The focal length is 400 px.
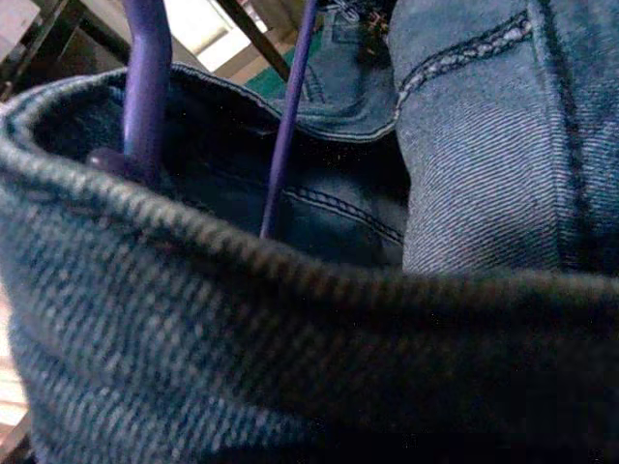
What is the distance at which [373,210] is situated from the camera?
0.419 feet

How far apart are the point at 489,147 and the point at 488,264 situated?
2.4 centimetres

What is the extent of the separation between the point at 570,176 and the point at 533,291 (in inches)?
1.12

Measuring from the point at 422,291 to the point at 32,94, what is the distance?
2.70 inches

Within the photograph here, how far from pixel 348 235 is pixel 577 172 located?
6.5 cm

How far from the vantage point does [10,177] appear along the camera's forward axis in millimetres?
53

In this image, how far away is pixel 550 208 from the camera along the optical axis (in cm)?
7.1

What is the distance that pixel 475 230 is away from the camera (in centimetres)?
8.0

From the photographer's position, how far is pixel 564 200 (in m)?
0.07

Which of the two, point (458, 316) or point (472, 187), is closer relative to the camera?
point (458, 316)

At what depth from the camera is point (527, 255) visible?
7.3cm

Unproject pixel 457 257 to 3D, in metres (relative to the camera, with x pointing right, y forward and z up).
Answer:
(0.030, 0.081, -0.005)

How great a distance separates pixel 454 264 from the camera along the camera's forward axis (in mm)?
81

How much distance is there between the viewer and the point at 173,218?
0.05 meters

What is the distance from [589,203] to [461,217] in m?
0.02

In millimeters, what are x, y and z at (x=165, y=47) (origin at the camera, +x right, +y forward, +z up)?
(-28, 75, 35)

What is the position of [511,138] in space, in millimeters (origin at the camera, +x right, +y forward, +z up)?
(40, 79, 19)

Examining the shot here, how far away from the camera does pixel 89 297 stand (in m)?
0.05

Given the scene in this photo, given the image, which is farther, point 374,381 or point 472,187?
point 472,187
